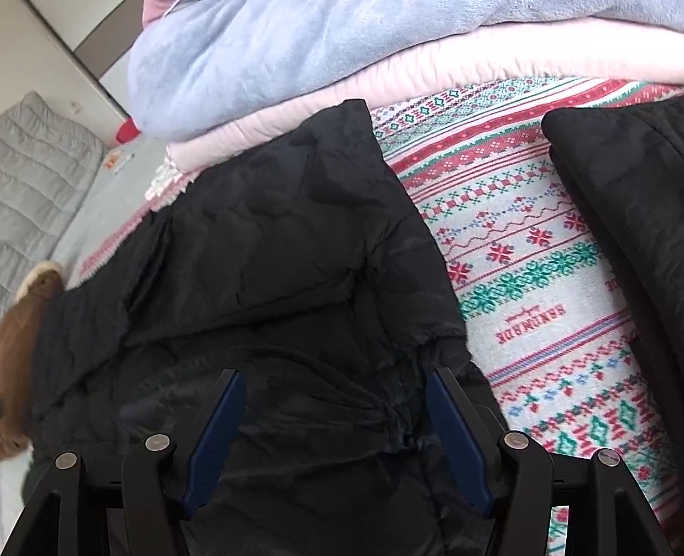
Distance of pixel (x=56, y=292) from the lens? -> In camera coordinates, pixel (x=56, y=292) has a depth of 22.8 inches.
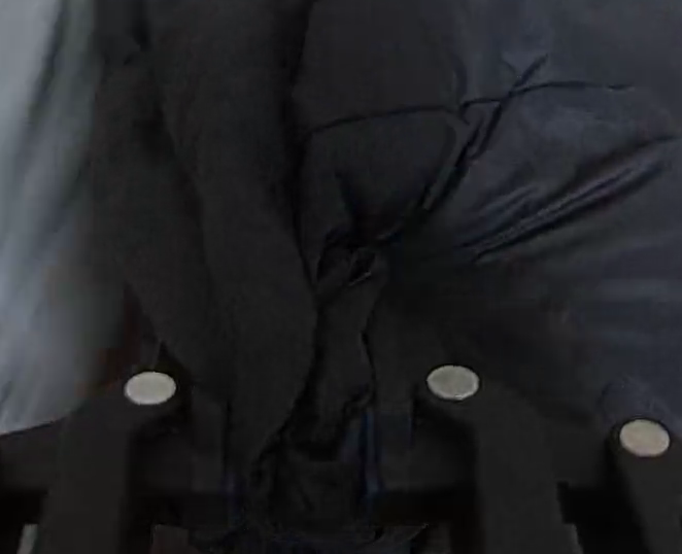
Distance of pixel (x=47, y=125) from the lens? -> In camera coordinates, pixel (x=47, y=125) has a depth of 7.9 inches.
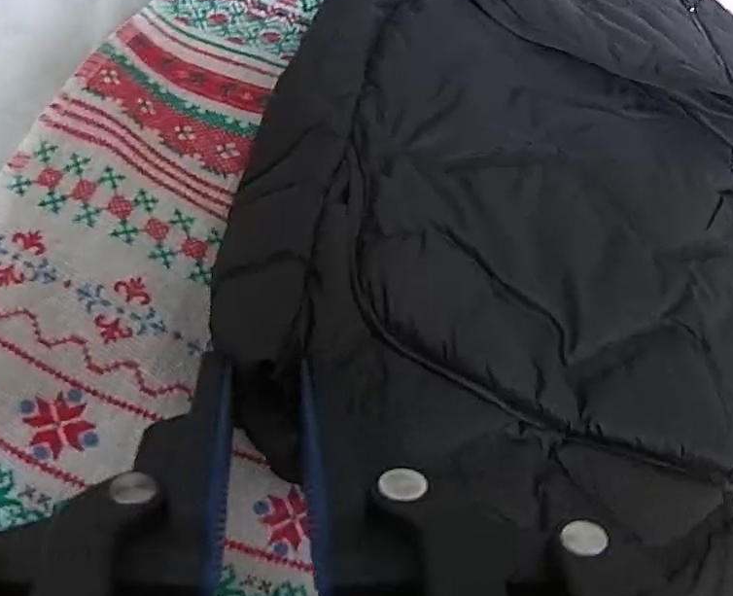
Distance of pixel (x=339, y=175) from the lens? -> In camera coordinates, pixel (x=339, y=175) has a depth of 6.4 inches.
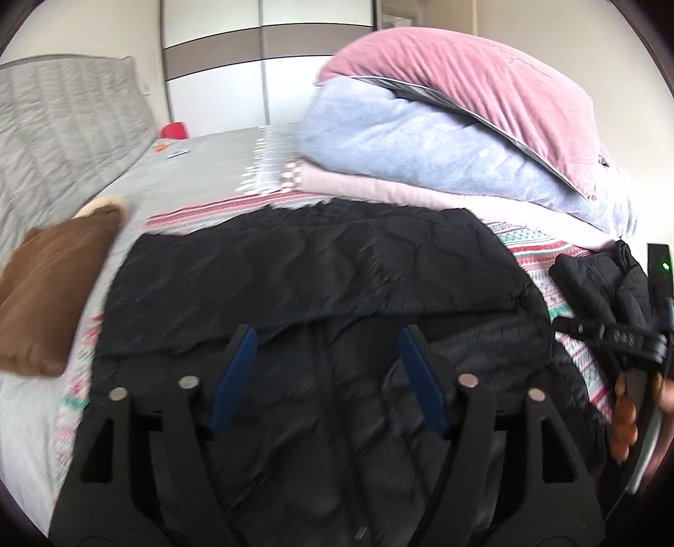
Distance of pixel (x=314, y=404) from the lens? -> In camera coordinates, pixel (x=314, y=404) has a depth of 8.3 inches.
